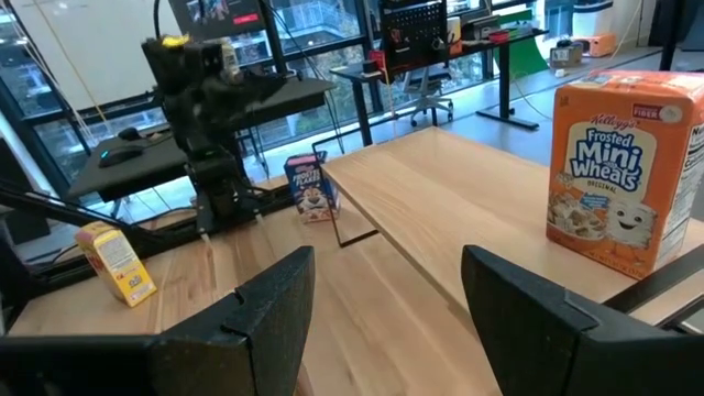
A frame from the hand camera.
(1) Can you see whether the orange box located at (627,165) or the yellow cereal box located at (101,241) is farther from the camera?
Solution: The yellow cereal box
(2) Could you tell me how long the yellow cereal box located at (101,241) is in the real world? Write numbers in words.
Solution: One hundred thirty-seven millimetres
